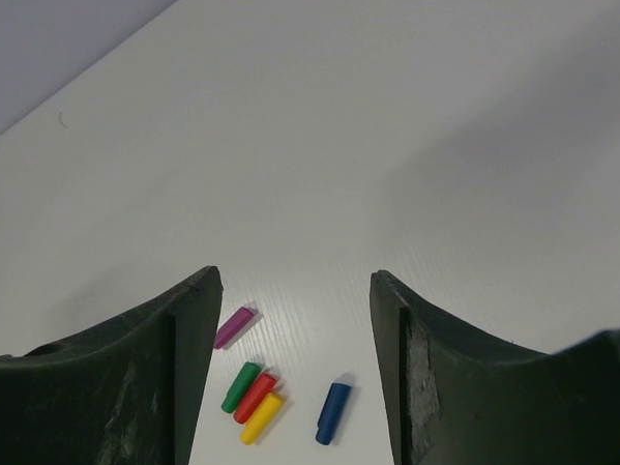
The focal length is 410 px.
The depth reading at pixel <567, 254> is 25 cm.
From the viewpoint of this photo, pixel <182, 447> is 11 cm away.
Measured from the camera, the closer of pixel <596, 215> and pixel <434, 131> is pixel <596, 215>.
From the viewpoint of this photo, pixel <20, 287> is 47 cm away.
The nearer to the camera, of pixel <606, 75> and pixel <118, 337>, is pixel <118, 337>.
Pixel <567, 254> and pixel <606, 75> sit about 12 cm from each other.
